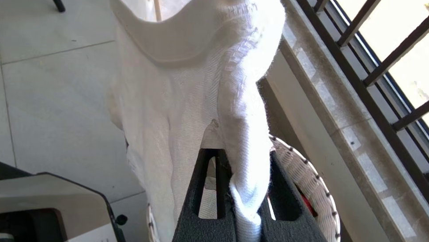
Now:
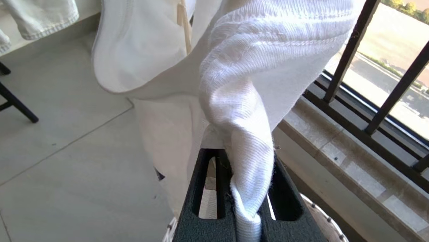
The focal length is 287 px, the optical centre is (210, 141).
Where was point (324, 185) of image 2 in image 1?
[328, 166]
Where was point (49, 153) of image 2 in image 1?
[67, 47]
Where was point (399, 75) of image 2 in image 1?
out of view
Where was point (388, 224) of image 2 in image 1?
[377, 220]
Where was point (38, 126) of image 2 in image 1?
[63, 16]
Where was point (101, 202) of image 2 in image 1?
[106, 112]
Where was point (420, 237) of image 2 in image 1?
[404, 240]
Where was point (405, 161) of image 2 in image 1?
[421, 167]
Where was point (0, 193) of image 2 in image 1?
[9, 70]
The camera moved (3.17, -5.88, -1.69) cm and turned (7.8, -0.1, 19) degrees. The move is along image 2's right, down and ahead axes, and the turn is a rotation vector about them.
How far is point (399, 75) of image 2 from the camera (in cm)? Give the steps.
Match in image 1: out of view, so can't triangulate
Estimated depth ≈ 60.9 cm
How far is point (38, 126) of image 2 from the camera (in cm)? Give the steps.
Match in image 1: (63, 16)
Lens distortion: small
With the camera's turn undone = (63, 16) rotated by (-7.8, 0.1, -19) degrees = (44, 111)
Shift in y = 111 − 126 = -15 px
Pixels from centre = 111 − 141 = -30 px
Depth = (focal length × move down − pixels from centre × move ahead) / shift = (287 × (-5.88) − (-30) × (-1.69)) / (-15) = (-1687.56 − 50.7) / (-15) = -1738.26 / (-15) = 115.9 cm
